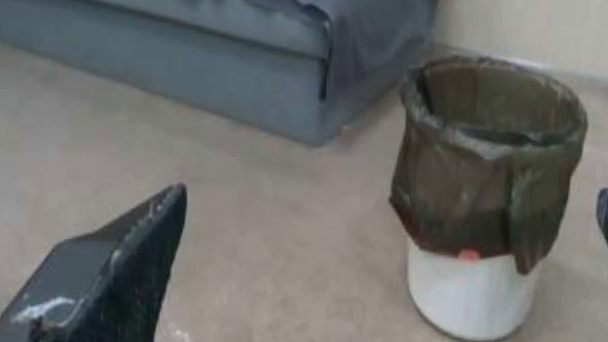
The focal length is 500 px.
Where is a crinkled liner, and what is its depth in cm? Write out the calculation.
Location: (500, 191)
Endpoints: (402, 140), (569, 180)
Size in the image = sqrt((569 - 402)**2 + (180 - 140)**2) = 172 px
Actual size ~ 21.2 cm
Depth = focal length * actual size / size in the image = 500 * 21.2 / 172 = 61.6 cm
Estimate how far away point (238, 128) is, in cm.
118.6
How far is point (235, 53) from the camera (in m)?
1.144
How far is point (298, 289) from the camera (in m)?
0.781
